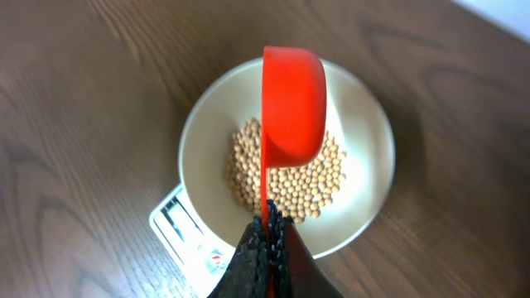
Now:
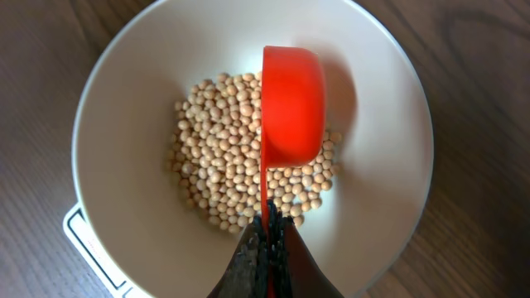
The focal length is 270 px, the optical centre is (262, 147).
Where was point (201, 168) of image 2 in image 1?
[249, 177]
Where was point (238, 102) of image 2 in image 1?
hidden
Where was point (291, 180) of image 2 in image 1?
[310, 185]
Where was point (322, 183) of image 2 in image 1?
[332, 187]
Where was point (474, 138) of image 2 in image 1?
[453, 158]
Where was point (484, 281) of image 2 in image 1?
[469, 271]
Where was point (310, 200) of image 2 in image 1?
[324, 199]
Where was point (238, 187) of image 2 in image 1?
[273, 190]
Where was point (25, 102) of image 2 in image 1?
[125, 136]
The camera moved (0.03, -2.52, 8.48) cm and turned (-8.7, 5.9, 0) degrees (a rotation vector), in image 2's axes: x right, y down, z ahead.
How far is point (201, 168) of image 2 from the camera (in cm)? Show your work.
Same point in image 1: (249, 177)
Lens distortion: small
Without the rotation = (249, 177) rotated by (8.7, -5.9, 0) degrees = (221, 136)
Shift in y = 136 − 168 = -32 px
Pixels from centre = 136 − 147 = -11 px
Depth = (focal length × move down − pixels from centre × move ahead) / shift = (270 × (-2.52) − (-11) × 8.48) / (-32) = (-680.4 − (-93.28)) / (-32) = -587.12 / (-32) = 18.3 cm
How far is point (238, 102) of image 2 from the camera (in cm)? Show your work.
Same point in image 1: hidden, so can't triangulate
Estimated depth ≈ 18.9 cm
